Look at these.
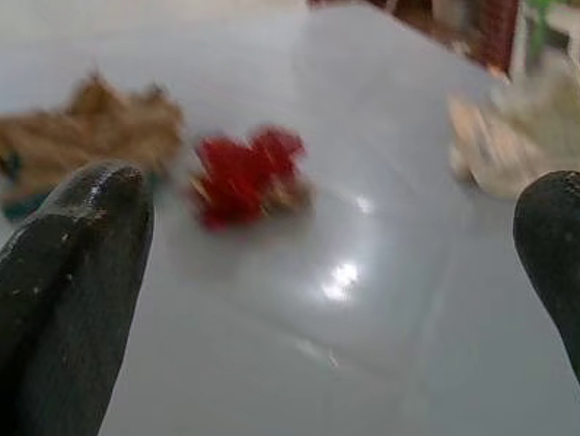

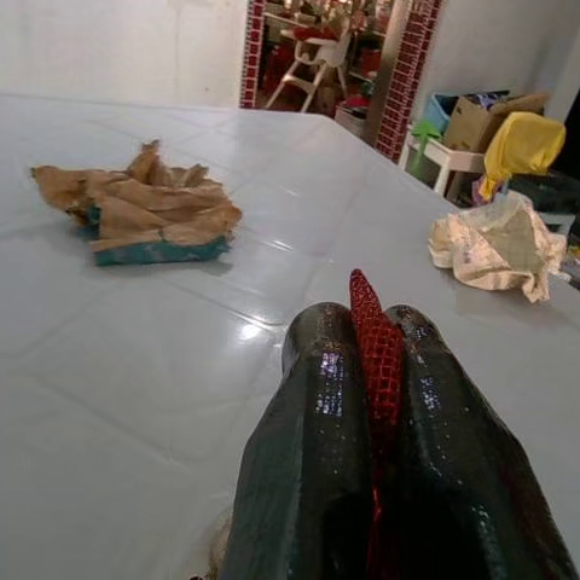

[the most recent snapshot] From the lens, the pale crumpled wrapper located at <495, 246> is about 44.1 cm away.
